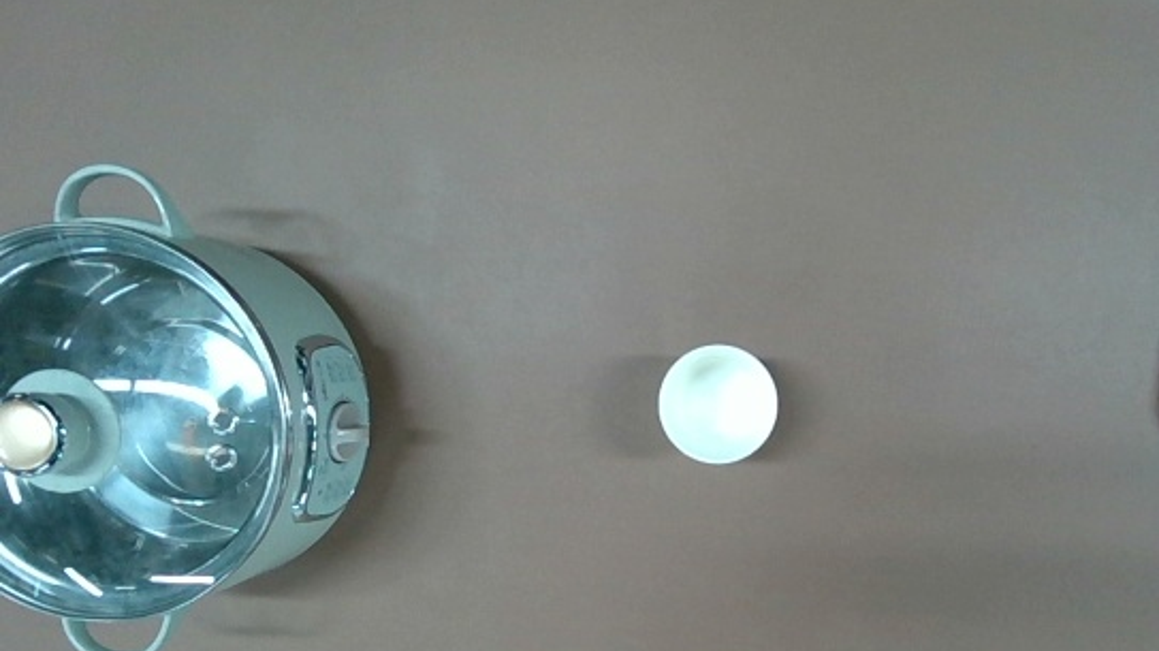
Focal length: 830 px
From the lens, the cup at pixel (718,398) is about fifty-five centimetres away.
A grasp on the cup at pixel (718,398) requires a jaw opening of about eight centimetres.
